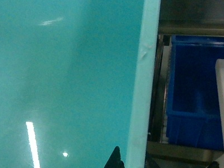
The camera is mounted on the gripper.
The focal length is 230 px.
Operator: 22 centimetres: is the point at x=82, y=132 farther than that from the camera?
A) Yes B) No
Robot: B)
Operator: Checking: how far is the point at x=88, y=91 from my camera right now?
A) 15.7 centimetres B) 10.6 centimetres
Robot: A)
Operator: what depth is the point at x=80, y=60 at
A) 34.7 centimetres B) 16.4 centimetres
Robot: B)
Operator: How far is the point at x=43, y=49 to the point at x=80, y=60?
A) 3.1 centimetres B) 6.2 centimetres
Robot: A)
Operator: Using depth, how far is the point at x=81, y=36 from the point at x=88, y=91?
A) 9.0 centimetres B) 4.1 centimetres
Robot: B)
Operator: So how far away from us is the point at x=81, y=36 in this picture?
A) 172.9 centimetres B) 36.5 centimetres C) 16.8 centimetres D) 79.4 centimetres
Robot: C)
